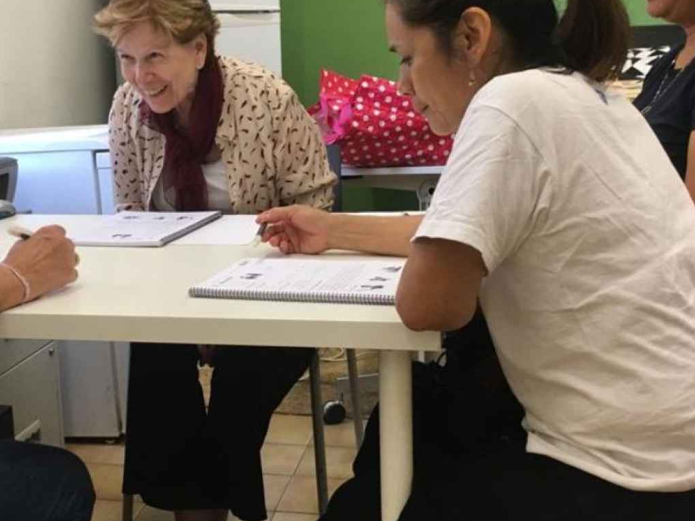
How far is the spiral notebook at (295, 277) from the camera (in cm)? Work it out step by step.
Edges: (192, 286), (395, 293)
Physical size ≈ 24.6 cm
Size in pixels = √((395 − 192)² + (293 − 286)²) = 203 px
Focal length ≈ 940 px
Depth = focal length × physical size ÷ size in pixels = 940 × 24.6 ÷ 203 = 113.9 cm
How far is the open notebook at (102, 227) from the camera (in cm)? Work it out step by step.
Edges: (9, 229), (199, 228)
Physical size ≈ 32.0 cm
Size in pixels = √((199 − 9)² + (229 − 228)²) = 190 px
Depth = focal length × physical size ÷ size in pixels = 940 × 32.0 ÷ 190 = 158.3 cm
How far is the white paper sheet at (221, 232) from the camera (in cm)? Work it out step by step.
Edges: (170, 243), (260, 243)
Physical size ≈ 14.9 cm
Size in pixels = 260 − 170 = 90 px
Depth = focal length × physical size ÷ size in pixels = 940 × 14.9 ÷ 90 = 155.6 cm
